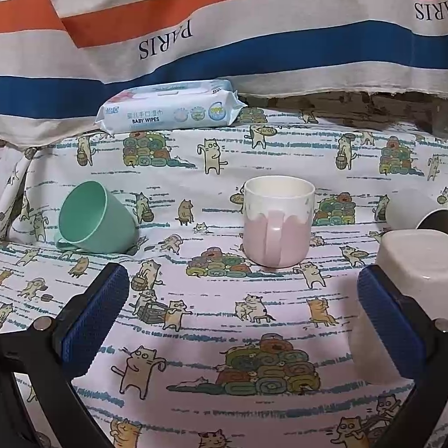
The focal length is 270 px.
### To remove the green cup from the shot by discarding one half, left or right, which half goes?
left

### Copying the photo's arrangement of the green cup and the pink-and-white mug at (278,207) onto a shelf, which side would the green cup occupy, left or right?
left

